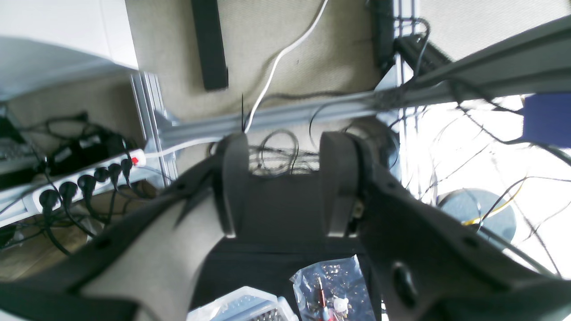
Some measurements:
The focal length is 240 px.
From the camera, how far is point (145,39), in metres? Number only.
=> 0.599
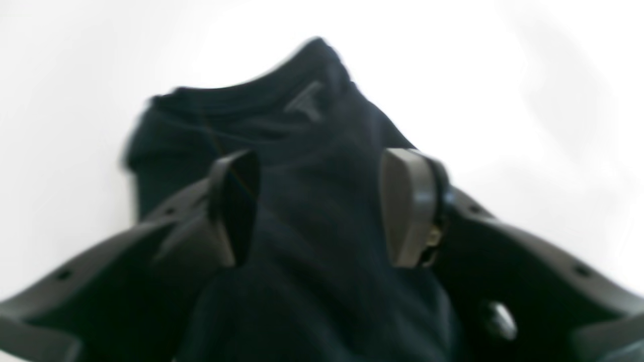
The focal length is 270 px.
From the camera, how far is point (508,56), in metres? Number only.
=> 0.237
